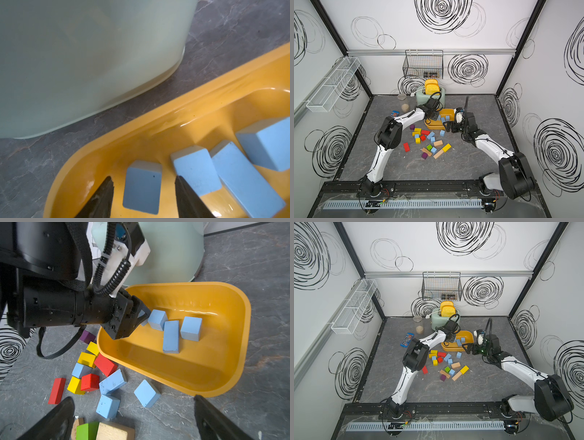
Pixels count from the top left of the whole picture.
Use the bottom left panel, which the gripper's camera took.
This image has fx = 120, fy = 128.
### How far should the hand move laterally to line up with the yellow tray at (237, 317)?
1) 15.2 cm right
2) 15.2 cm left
1) 15.2 cm right

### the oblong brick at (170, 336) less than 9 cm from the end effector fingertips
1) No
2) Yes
1) No

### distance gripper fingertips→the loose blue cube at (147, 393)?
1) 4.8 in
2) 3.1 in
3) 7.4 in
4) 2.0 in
1) 4.8 in

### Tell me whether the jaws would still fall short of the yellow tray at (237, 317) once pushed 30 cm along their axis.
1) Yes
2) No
2) No

